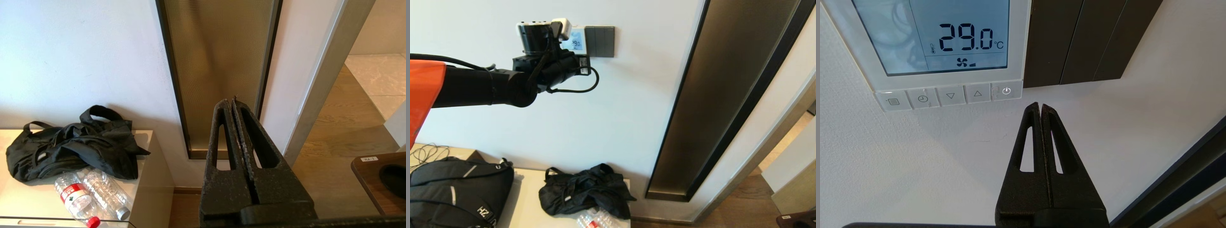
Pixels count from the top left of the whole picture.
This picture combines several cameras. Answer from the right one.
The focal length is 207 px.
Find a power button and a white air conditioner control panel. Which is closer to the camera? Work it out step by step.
Power button: pixel (1006, 90), depth ≈ 14.0 cm
White air conditioner control panel: pixel (1023, 41), depth ≈ 11.9 cm
Compare the depths: 11.9 < 14.0
Answer: white air conditioner control panel
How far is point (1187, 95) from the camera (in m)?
0.241
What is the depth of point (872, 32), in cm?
9.7
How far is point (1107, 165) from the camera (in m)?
0.311
